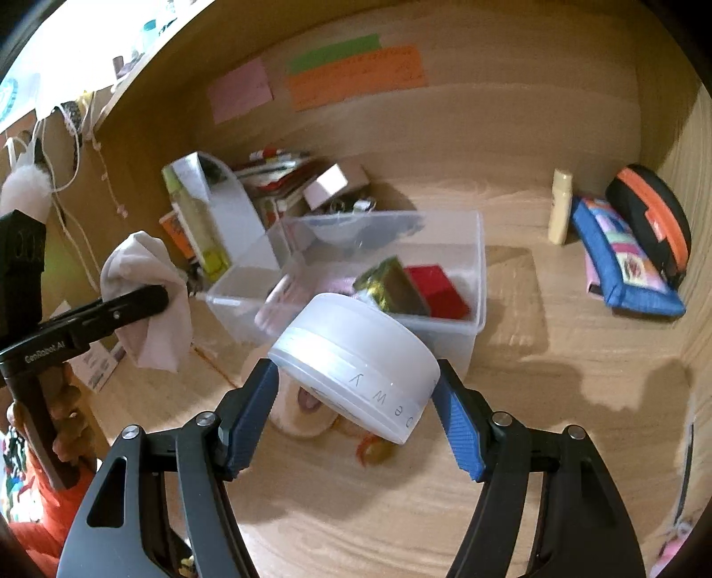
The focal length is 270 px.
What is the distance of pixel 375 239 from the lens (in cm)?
33.1

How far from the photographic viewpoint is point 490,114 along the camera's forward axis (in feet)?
0.874

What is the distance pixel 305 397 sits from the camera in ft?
0.600

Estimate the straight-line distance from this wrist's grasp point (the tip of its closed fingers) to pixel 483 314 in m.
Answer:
0.093

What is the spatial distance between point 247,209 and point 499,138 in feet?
1.177

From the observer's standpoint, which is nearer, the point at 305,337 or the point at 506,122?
the point at 305,337

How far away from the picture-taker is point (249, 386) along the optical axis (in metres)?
0.092

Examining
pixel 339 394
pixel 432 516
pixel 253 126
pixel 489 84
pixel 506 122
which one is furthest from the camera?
pixel 253 126

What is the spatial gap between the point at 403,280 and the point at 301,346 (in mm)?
127

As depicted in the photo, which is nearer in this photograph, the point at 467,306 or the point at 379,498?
the point at 379,498

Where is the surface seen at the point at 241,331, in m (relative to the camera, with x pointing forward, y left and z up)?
(0.286, 0.122, -0.039)

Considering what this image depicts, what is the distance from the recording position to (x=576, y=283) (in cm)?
24.2

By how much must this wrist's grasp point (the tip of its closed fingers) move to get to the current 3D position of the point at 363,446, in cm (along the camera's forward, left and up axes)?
(4.7, -0.7, -7.2)

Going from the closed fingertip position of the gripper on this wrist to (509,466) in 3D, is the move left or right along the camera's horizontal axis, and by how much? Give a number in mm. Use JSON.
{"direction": "right", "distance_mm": 38}

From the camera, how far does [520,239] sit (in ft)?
1.074

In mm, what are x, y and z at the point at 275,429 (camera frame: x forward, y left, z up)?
(214, 68, -117)

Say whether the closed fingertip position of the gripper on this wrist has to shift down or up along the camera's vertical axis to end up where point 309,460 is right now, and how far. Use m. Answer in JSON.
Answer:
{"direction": "down", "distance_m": 0.093}

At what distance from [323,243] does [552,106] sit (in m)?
0.372

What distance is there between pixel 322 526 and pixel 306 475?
0.044 m

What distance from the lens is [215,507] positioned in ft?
0.131

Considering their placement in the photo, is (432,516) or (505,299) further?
(505,299)

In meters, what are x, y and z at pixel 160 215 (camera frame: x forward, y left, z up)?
(0.411, 0.362, 0.152)

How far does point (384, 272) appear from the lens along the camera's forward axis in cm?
19.4

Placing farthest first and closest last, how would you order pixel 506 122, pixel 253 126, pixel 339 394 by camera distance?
pixel 253 126, pixel 506 122, pixel 339 394

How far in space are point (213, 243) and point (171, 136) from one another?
0.263 m

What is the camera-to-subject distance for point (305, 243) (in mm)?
377

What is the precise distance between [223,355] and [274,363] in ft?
0.771
